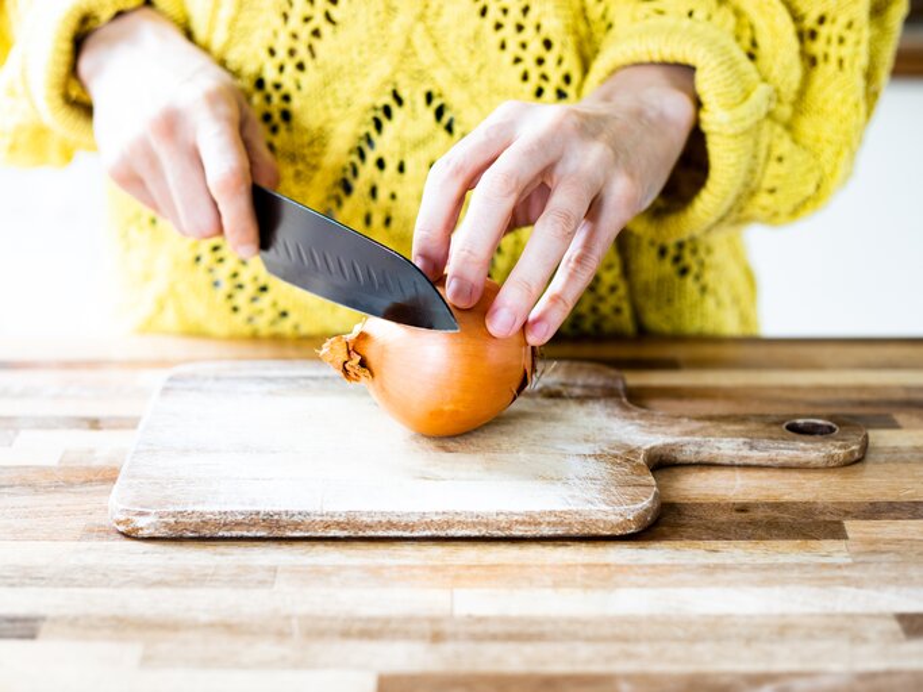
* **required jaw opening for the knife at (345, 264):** 0.034 m
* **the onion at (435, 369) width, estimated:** 0.070 m
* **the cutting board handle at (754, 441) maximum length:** 0.105 m
